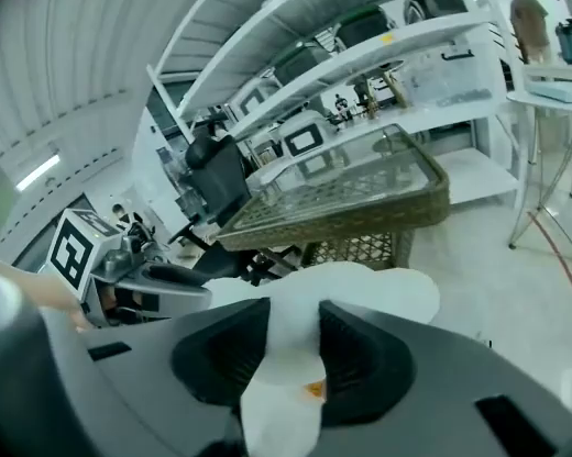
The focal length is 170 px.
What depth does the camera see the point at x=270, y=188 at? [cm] 71.6 cm
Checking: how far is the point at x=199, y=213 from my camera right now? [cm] 386.3 cm
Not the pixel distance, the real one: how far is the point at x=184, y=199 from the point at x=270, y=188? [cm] 400.5 cm
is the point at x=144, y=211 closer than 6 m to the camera yes
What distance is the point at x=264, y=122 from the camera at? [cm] 131.9 cm
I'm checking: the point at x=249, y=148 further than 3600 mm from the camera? no
